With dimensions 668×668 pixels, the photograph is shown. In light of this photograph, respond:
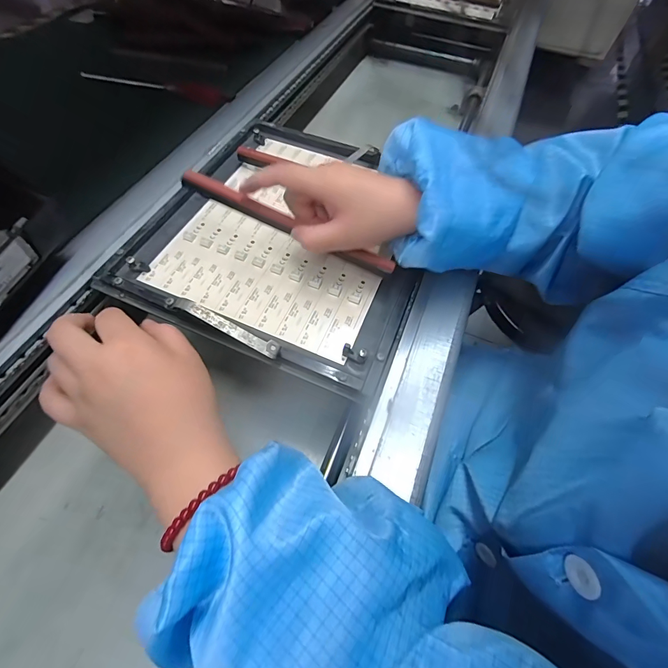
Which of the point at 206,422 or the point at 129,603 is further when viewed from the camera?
the point at 129,603

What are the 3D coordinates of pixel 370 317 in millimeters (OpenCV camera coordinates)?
(32, -16, 347)

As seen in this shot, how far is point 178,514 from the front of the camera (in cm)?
20.1

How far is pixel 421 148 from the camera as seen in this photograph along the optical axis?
273 mm

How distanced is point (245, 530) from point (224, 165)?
40.8 centimetres

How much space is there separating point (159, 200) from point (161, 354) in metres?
0.226

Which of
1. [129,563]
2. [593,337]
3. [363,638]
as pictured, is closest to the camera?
[363,638]

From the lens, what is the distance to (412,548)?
202 mm

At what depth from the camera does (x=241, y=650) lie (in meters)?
0.160

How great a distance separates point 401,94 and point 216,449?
799 mm

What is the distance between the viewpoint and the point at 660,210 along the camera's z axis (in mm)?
248

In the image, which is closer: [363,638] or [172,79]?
[363,638]

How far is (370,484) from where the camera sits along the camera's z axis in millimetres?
251

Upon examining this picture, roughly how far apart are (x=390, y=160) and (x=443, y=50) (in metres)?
0.661

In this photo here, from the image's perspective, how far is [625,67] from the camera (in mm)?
2052

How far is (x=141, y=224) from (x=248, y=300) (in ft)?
0.477

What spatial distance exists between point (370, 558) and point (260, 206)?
0.906 feet

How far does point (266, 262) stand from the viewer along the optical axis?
1.204 feet

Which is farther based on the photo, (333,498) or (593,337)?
(593,337)

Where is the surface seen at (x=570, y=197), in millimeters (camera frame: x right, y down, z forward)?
(192, -113, 314)

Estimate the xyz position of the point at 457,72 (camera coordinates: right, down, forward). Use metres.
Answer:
(0.268, -0.573, 0.799)

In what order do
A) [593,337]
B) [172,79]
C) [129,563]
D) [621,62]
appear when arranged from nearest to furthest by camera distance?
[593,337] → [129,563] → [172,79] → [621,62]

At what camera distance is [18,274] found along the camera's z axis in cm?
28.5
